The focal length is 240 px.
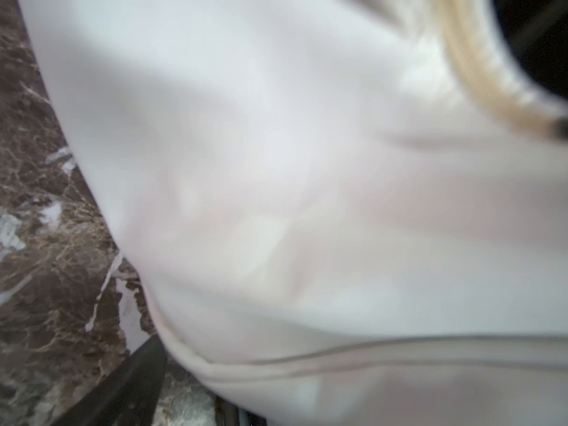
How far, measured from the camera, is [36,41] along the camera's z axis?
137 millimetres

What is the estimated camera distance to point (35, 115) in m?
0.133

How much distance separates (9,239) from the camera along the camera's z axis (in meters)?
0.112

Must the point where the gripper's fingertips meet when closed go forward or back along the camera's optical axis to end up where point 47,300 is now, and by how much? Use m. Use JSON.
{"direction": "forward", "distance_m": 0.018}

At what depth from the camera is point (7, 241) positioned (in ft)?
0.368

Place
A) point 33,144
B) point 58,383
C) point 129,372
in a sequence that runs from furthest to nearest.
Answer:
point 33,144 > point 58,383 > point 129,372

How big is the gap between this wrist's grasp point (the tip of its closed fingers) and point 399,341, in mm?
68

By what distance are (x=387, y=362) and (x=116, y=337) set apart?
140 mm

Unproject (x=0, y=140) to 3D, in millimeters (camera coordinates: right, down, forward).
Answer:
(-153, -37, 122)

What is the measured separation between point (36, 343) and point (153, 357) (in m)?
0.073

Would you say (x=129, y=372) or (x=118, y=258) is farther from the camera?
(x=118, y=258)

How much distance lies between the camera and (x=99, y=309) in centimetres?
12.3

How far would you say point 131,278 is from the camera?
0.134 meters

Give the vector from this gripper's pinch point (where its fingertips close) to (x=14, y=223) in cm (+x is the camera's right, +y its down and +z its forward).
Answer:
(-13.3, -4.5, 2.0)

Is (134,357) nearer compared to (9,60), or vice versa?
(134,357)

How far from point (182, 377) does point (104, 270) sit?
0.072m

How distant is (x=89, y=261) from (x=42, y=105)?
3.71 inches

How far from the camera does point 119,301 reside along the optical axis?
5.05 inches

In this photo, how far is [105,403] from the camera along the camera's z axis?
61mm

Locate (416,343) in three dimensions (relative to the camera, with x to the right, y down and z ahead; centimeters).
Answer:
(6.6, 6.2, 12.3)

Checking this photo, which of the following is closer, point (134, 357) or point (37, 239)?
point (134, 357)

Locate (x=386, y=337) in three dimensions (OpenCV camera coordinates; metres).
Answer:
(0.051, 0.058, 0.122)

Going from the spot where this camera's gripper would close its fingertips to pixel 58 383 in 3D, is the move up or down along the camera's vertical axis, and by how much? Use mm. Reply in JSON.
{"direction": "down", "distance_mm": 25}

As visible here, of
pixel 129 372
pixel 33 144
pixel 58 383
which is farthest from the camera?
pixel 33 144

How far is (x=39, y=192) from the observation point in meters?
0.124

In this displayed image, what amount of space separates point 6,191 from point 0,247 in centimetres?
2.8
